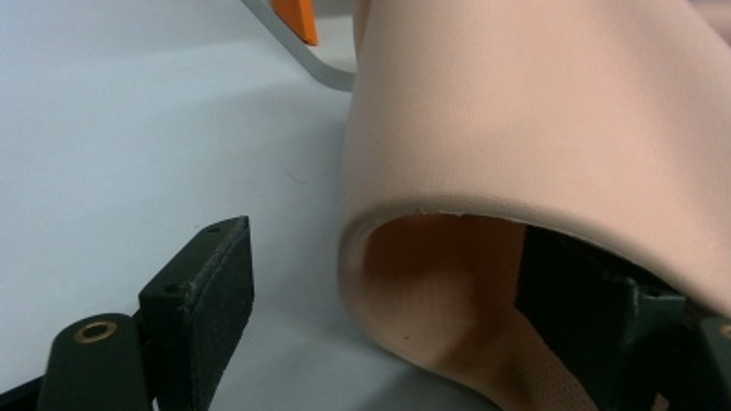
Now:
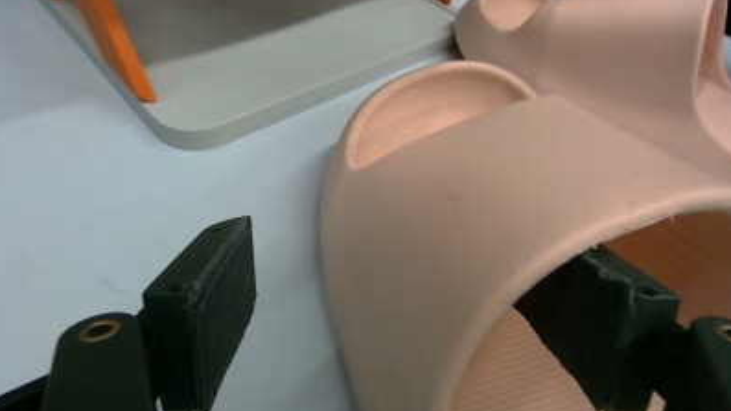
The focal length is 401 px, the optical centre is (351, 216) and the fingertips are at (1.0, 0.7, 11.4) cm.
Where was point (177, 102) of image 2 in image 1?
[333, 47]
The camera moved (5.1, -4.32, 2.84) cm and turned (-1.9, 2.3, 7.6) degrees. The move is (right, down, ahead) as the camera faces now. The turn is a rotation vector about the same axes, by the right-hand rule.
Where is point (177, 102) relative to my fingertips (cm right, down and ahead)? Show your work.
Match in image 1: (333, 47)
Lens distortion: small
Without the rotation = (333, 47) rotated by (1.9, -2.3, -7.6) degrees = (293, 36)
Shift in x = 293 - 177 = 116 px
Pixels from centre = 293 - 351 = -58 px
Depth = (focal length · move right - pixels from centre · move ahead) / shift = (401 · 5.1 - (-58) · 2.84) / 116 = (2045.1 - (-164.72)) / 116 = 2209.82 / 116 = 19.1 cm
Right of the camera = (x - centre x) · depth / focal length = (177 - 351) · 19.1 / 401 = -8.3 cm
Down from the camera = (y - centre y) · depth / focal length = (102 - 216) · 19.1 / 401 = -5.4 cm
Offset = (right, down, depth) - fingertips = (-8.3, -5.4, 19.1) - (1.0, 0.7, 11.4) = (-9.3, -6.1, 7.7) cm
Would the fingertips close on that exact spot? no
